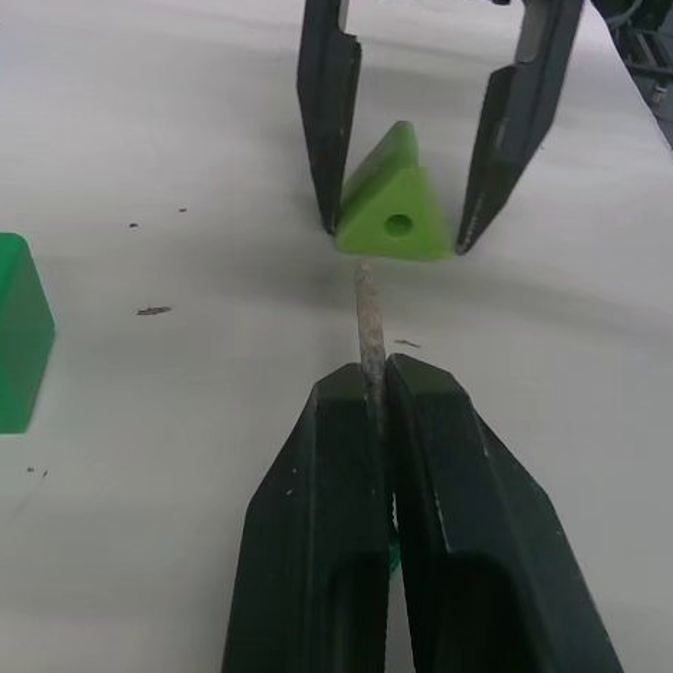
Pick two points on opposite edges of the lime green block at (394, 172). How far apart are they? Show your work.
True size ≈ 3.8 cm
Edge pixels: (394, 124), (394, 258)
Size in the image = 258 - 124 = 134 px
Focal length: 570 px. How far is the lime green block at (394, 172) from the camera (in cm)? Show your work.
Depth = focal length * true size / size in the image = 570 * 3.8 / 134 = 16.2 cm
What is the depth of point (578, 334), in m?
0.15
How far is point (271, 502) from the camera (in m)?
0.07
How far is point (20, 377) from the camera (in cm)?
11.0
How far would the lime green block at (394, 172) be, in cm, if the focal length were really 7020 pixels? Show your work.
Depth = focal length * true size / size in the image = 7020 * 3.8 / 134 = 199.1 cm
